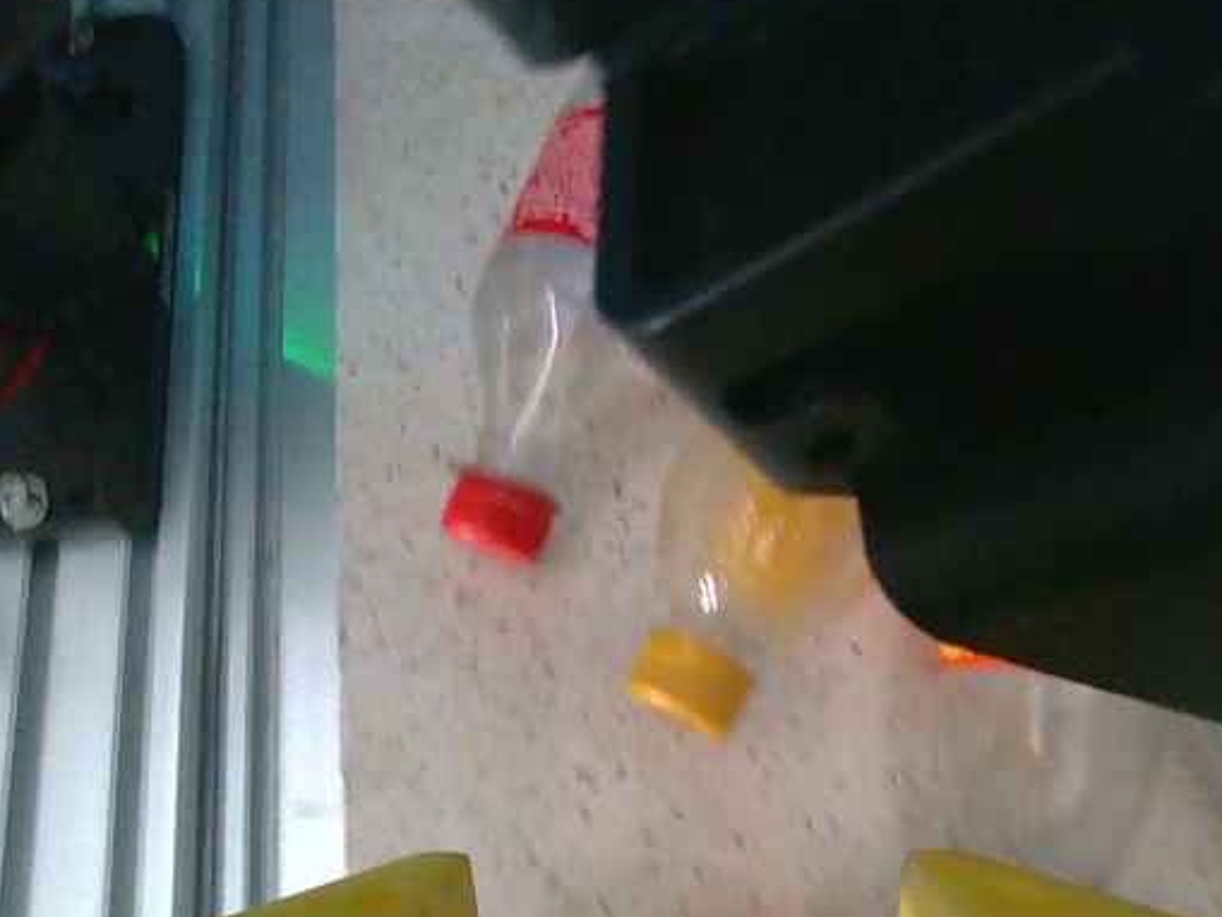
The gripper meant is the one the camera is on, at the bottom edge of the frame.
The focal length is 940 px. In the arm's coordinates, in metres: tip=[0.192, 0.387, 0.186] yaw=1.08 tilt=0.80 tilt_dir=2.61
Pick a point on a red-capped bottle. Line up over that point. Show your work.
Red-capped bottle: at (550, 354)
Spot straight below the gripper: (654, 890)
Error right in the image: about -0.033 m
Error up in the image: about 0.158 m
Image right, in the arm's axes = (cos(yaw), sin(yaw)) = (cos(1.08), sin(1.08)) = (0.471, 0.882)
Image up, in the arm's axes = (-sin(yaw), cos(yaw)) = (-0.882, 0.471)
Move = error right * image right + error up * image up = -0.033 * (0.471, 0.882) + 0.158 * (-0.882, 0.471) = (-0.155, 0.045) m
Target = tip + move = (0.192, 0.387) + (-0.155, 0.045) = (0.037, 0.432) m
Distance to move = sqrt((-0.155)^2 + 0.045^2) = 0.161 m
Already lined up (within 0.02 m)? 0.161 >= 0.02, so no
